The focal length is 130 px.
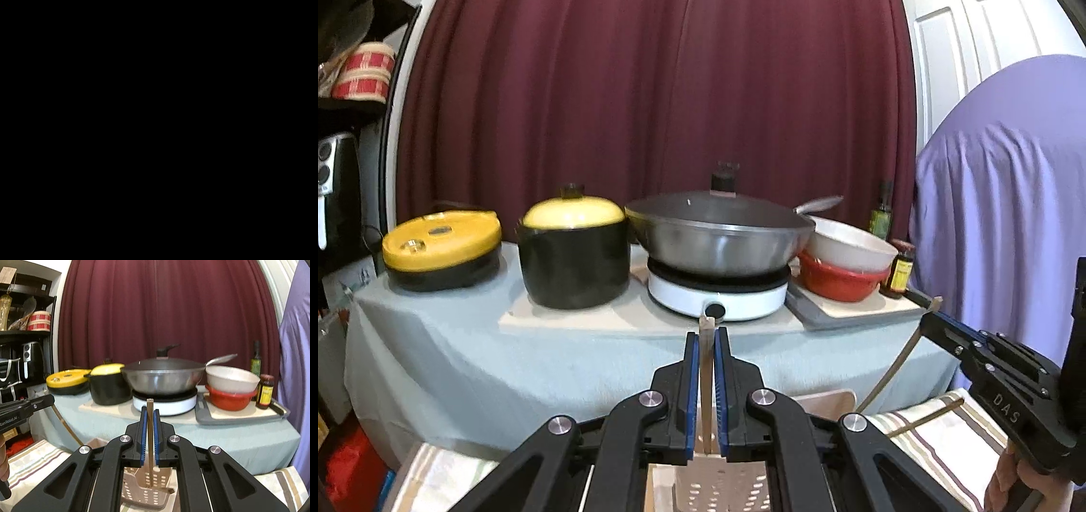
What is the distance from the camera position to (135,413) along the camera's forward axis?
1.572 ft

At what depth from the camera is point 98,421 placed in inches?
17.88

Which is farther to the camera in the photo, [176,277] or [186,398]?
[176,277]

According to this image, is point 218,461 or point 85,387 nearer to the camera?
point 218,461

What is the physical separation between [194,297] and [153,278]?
307 mm

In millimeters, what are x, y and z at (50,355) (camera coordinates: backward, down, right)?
(-812, -248, -871)

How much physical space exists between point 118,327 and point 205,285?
0.69 m

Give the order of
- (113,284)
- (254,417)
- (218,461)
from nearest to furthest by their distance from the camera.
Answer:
1. (218,461)
2. (254,417)
3. (113,284)

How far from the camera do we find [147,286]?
0.72 meters

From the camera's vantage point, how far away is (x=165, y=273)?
0.63 meters

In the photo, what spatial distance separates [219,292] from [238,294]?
146mm

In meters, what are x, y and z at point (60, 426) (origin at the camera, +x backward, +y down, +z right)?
(-0.494, 0.202, -0.456)

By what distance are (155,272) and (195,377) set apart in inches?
31.36

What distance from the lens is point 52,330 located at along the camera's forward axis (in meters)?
0.77

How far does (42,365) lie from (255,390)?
1.34m

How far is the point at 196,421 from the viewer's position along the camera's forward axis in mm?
404

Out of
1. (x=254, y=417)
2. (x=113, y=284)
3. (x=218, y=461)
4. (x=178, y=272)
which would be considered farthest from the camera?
(x=113, y=284)

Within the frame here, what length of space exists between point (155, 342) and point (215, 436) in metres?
0.67

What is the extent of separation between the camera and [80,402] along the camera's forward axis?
0.58 metres

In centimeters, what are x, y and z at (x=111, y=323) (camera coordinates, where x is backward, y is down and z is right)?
(-87.0, -47.2, -32.1)

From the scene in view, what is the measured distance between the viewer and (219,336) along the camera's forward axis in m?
0.70

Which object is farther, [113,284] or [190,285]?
[113,284]

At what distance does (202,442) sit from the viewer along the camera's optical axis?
13.17 inches
